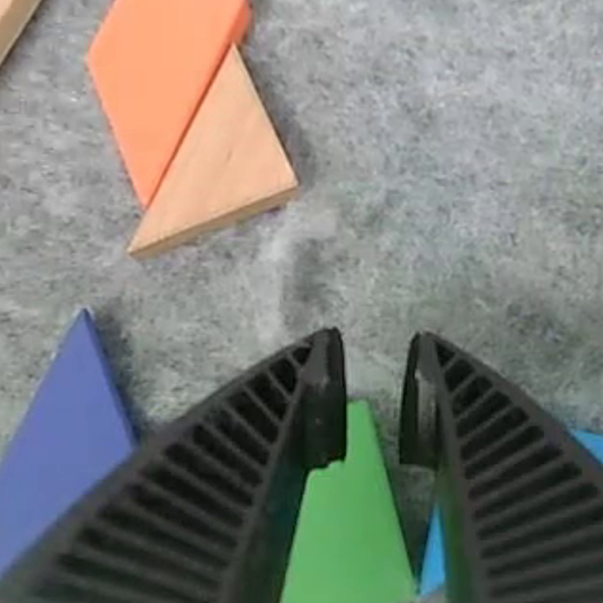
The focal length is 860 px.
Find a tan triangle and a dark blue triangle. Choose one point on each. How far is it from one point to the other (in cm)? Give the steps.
Tan triangle: pixel (223, 172), depth ≈ 17.6 cm
Dark blue triangle: pixel (52, 459), depth ≈ 15.8 cm
Offset across the image ≈ 6.0 cm
Depth offset = 17.6 - 15.8 = 1.8 cm
Straight-line distance = √(offset across the image² + depth offset²) = √(6.0² + 1.8²) = 6.3 cm
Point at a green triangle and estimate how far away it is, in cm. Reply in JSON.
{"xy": [345, 535], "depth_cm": 15.8}
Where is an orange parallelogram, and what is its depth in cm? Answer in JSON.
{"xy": [168, 31], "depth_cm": 18.4}
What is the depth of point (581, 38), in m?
0.195
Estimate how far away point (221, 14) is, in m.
0.184
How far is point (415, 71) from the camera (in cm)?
19.1
